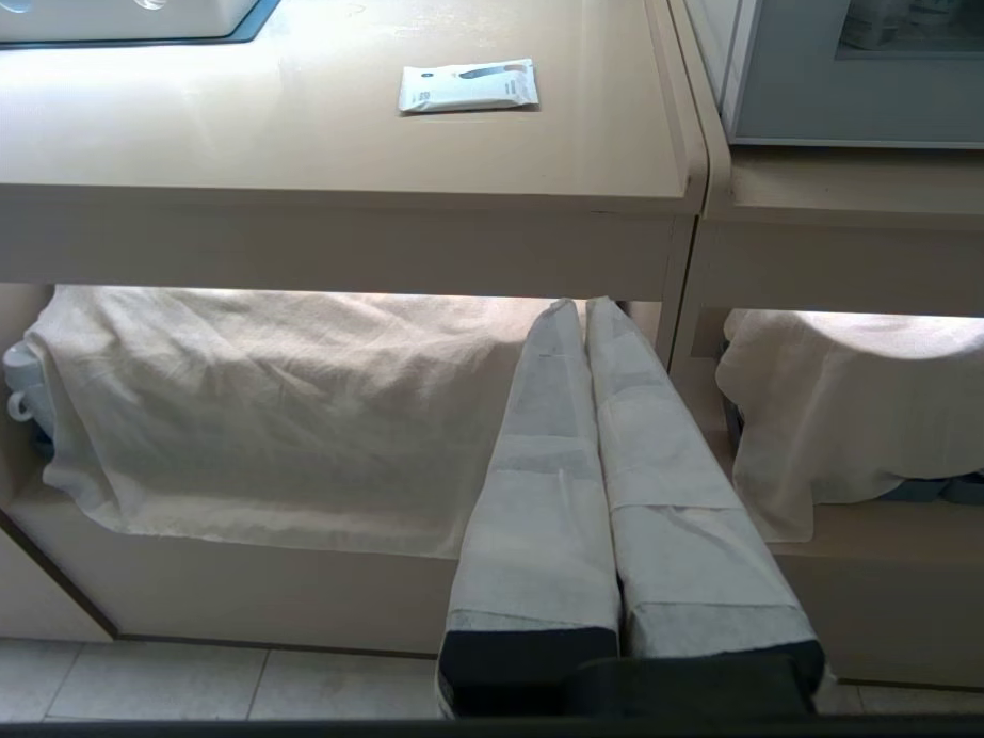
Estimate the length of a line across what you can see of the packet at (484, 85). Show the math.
Real size ≈ 11.9 cm
Opposite edges: (401, 92), (534, 82)
Apparent size = √((534 − 401)² + (92 − 82)²) = 133 px
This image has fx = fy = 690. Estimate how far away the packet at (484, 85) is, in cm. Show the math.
Distance from the camera = focal length × real size / apparent size = 690 × 11.9 / 133 = 61.7 cm
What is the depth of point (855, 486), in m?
0.844
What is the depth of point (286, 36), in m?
0.735
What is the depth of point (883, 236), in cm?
50.2
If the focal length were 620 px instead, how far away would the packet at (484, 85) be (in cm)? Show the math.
Distance from the camera = focal length × real size / apparent size = 620 × 11.9 / 133 = 55.5 cm
